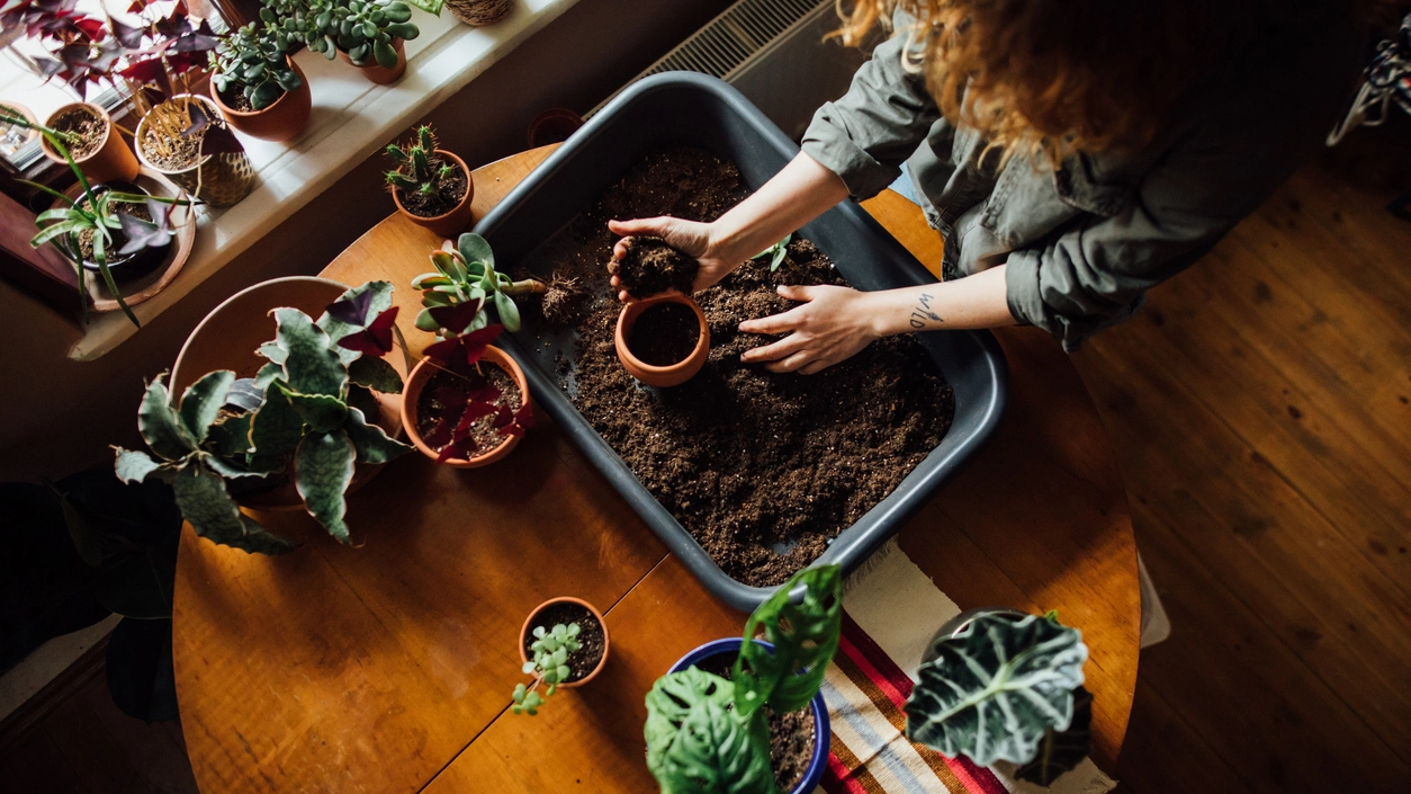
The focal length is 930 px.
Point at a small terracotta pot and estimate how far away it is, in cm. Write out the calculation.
Location: (416, 394)
Edge pixels: (403, 422), (528, 389)
Span in the image = √((528 − 403)² + (422 − 389)²) = 129 px
Physical span ≈ 13.9 cm
Depth = focal length × physical span / span in the image = 930 × 13.9 / 129 = 100.2 cm
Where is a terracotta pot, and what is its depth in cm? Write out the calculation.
Location: (242, 358)
Edge pixels: (225, 304), (371, 476)
Span in the image = √((371 − 225)² + (476 − 304)²) = 226 px
Physical span ≈ 24.5 cm
Depth = focal length × physical span / span in the image = 930 × 24.5 / 226 = 100.8 cm
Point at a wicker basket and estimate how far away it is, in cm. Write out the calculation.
Location: (209, 170)
Edge pixels: (137, 131), (249, 193)
Span in the image = √((249 − 137)² + (193 − 131)²) = 128 px
Physical span ≈ 15.9 cm
Depth = focal length × physical span / span in the image = 930 × 15.9 / 128 = 115.5 cm
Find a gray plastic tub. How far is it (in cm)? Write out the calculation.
Location: (832, 233)
Edge pixels: (568, 140), (933, 492)
Span in the image = √((933 − 568)² + (492 − 140)²) = 507 px
Physical span ≈ 59.1 cm
Depth = focal length × physical span / span in the image = 930 × 59.1 / 507 = 108.4 cm
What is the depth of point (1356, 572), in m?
1.574
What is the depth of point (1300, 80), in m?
0.726
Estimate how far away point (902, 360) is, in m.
1.072
